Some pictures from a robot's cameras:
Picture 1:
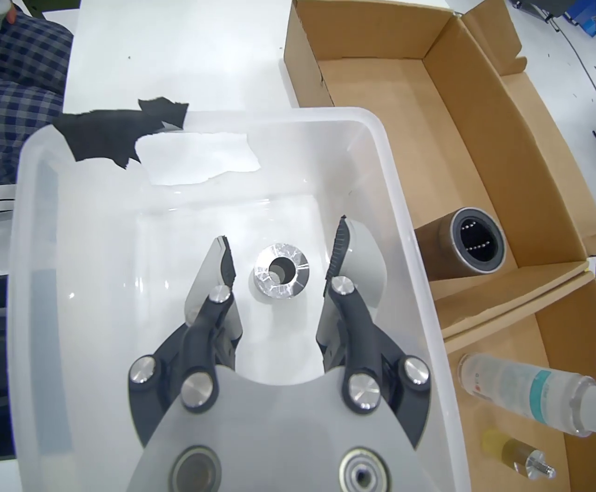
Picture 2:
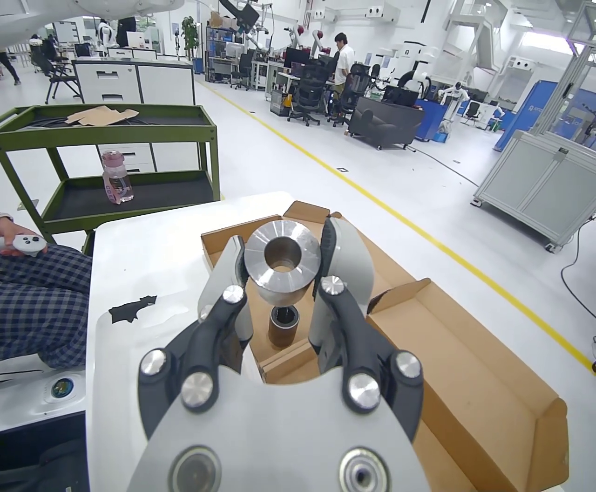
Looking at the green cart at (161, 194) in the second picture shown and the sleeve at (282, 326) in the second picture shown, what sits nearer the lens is the sleeve.
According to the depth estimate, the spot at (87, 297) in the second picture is 566mm from the camera.
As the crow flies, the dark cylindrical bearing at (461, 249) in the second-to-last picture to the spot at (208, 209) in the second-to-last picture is 203mm.
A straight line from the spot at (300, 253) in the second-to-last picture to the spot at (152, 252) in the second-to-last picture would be 128mm long.
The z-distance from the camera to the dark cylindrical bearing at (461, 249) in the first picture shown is 149mm.
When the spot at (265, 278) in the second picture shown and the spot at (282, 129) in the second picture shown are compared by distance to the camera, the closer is the spot at (265, 278) in the second picture shown.
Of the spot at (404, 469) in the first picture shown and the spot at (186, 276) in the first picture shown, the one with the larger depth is the spot at (186, 276) in the first picture shown.
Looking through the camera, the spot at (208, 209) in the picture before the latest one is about 201mm away.
